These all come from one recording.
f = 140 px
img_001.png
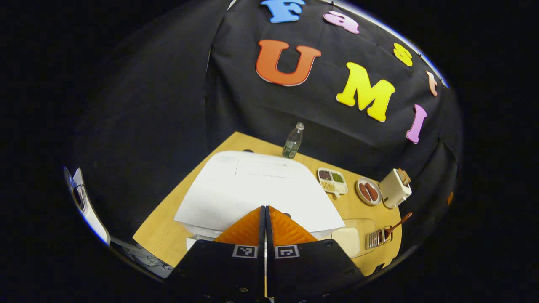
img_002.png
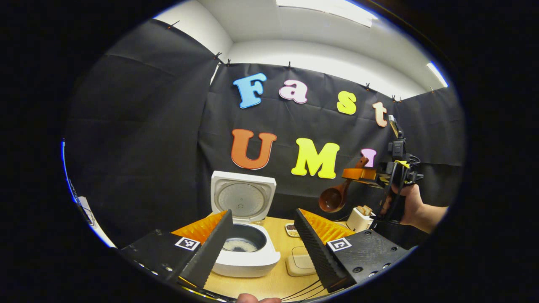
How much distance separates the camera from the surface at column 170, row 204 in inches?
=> 25.1
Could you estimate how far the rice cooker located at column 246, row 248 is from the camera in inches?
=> 15.5
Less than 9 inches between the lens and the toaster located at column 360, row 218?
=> No.
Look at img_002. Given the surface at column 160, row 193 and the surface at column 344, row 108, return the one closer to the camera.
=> surface at column 160, row 193
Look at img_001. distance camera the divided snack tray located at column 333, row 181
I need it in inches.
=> 20.8
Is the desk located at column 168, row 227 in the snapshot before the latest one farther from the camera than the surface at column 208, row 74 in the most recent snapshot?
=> No.
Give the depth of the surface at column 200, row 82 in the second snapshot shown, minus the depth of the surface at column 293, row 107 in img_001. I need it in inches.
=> 5.8
